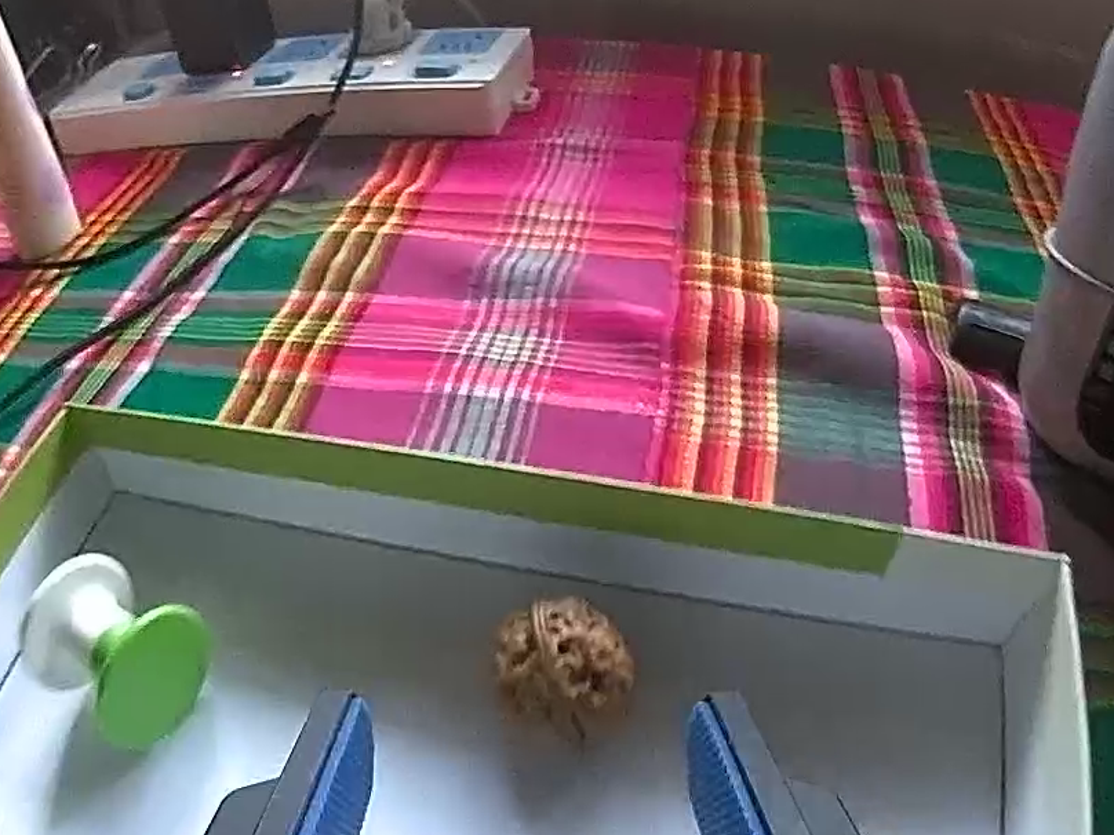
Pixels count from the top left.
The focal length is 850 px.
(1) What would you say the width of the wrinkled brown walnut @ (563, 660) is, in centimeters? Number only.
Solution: 2.6
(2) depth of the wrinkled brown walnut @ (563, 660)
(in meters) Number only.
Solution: 0.157
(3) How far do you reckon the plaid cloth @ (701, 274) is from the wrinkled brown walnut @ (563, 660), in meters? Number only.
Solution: 0.160
